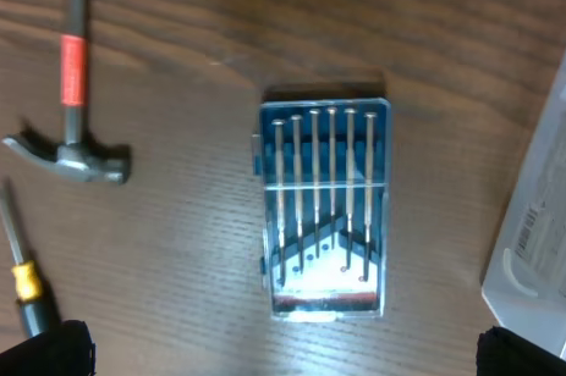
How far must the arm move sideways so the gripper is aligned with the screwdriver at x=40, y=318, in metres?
Left 0.158 m

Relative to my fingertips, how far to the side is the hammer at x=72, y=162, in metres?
Left 0.118 m

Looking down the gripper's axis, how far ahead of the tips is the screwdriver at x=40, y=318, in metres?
Around 0.125 m

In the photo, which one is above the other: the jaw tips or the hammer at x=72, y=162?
The hammer at x=72, y=162

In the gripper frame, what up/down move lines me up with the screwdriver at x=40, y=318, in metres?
Down 0.104 m

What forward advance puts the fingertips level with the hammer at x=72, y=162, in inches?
Around 5.4 in

